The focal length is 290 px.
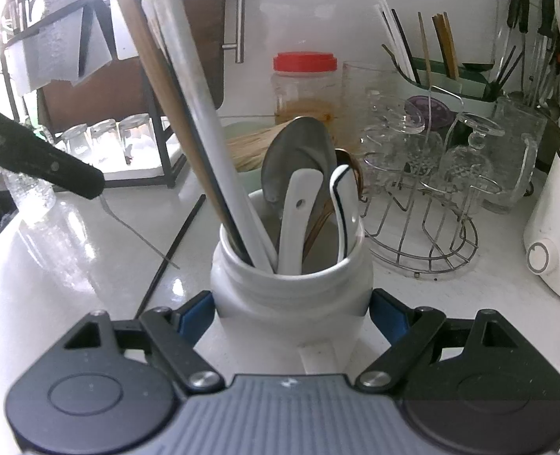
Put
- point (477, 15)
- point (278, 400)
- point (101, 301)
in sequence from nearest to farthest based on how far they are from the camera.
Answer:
1. point (278, 400)
2. point (101, 301)
3. point (477, 15)

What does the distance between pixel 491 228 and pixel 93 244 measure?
1.645 ft

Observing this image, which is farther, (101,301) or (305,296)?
(101,301)

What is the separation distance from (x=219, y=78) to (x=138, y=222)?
0.760 ft

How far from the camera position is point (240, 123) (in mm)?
402

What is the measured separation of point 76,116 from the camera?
39.7 cm

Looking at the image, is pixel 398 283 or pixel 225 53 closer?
pixel 398 283

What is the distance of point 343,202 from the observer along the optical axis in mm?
99

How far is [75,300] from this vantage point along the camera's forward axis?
23.9 cm

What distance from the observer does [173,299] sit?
0.805 feet

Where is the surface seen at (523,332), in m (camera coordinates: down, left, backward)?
(0.101, -0.230, -0.191)

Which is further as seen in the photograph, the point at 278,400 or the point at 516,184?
the point at 516,184

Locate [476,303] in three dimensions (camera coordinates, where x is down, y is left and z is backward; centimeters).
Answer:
(7.3, -18.7, -22.5)

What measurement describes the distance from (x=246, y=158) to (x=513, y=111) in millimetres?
340

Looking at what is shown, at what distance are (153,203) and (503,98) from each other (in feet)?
1.721

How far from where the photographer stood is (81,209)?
0.358m

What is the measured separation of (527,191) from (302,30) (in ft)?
1.502

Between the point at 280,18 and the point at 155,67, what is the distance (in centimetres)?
40.9

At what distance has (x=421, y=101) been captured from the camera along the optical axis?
0.259 metres

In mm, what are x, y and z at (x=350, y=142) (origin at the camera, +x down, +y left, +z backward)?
(-127, -105, -412)

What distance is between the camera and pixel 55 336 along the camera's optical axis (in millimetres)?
203

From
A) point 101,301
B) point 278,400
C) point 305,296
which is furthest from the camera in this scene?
point 101,301

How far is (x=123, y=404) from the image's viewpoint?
43 millimetres
